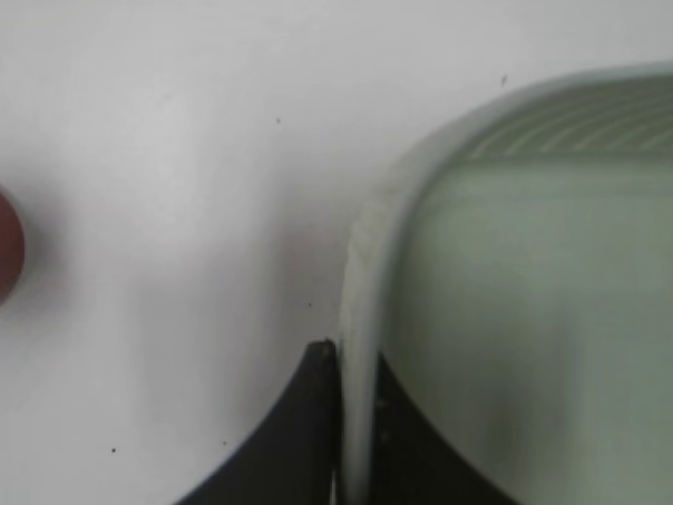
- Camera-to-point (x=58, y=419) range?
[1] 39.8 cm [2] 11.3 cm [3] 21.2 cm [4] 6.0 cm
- 3
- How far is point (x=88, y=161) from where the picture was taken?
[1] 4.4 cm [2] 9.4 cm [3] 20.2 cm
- 3
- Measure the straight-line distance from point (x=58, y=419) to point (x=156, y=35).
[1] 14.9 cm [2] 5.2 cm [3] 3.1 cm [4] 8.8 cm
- 1
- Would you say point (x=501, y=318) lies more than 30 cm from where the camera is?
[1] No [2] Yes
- 1
